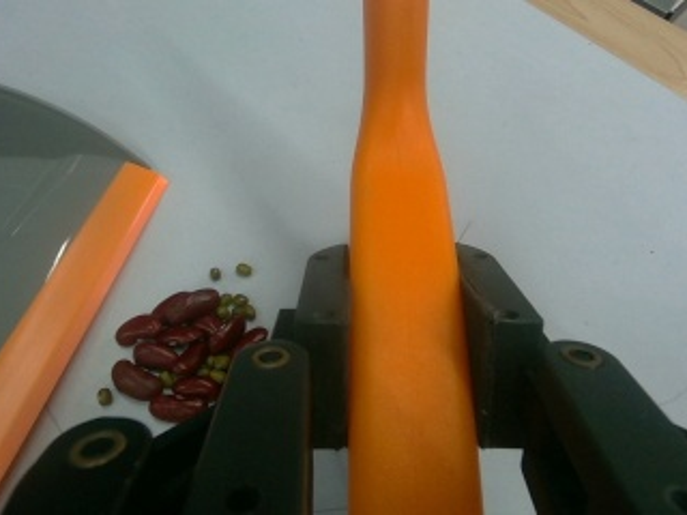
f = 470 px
d_depth(the point at column 327, row 110, the point at column 46, row 443):
7.2 cm.
d_depth(the point at column 59, row 43, the point at column 7, row 417):
8.2 cm.
d_depth(the point at column 185, row 247, the orange brush handle at column 406, row 267):
7.6 cm.
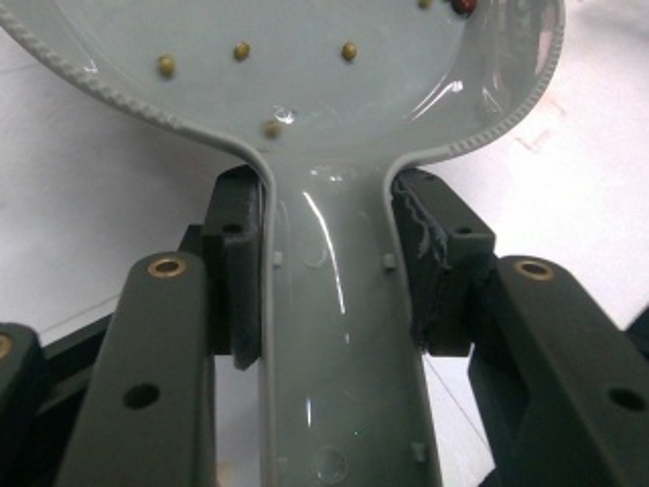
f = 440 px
d_depth(the point at column 623, row 128, the pan at column 303, row 61):
11.4 cm.
